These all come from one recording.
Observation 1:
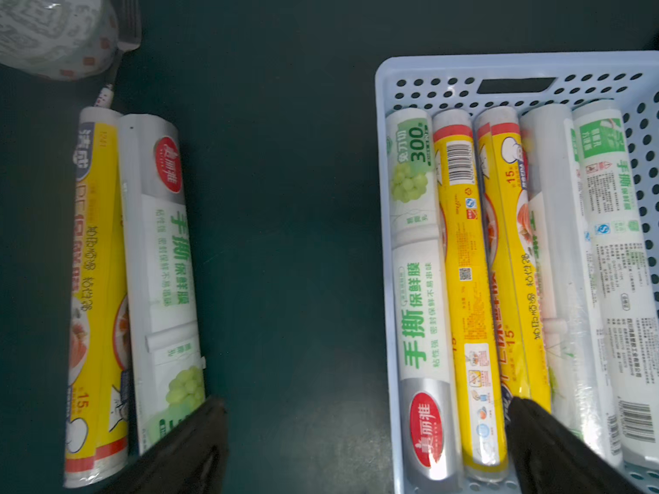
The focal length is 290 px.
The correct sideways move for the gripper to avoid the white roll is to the left.
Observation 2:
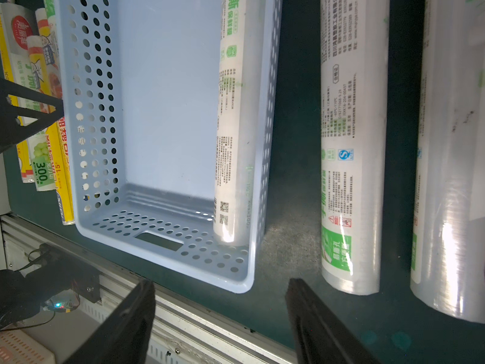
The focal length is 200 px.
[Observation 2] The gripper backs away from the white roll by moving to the left.
